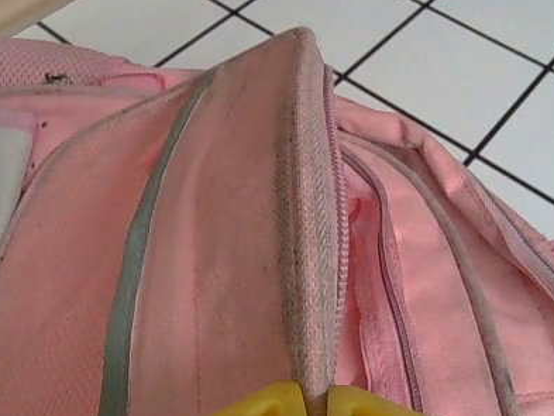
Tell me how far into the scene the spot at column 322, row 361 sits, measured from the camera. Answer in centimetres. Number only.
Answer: 9.2
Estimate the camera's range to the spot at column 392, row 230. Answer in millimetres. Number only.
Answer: 204
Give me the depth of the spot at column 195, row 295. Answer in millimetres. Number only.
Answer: 134
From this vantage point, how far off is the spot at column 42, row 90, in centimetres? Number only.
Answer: 26.4
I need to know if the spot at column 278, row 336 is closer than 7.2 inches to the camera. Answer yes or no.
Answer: Yes.
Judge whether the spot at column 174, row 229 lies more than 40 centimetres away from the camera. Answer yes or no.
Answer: No.
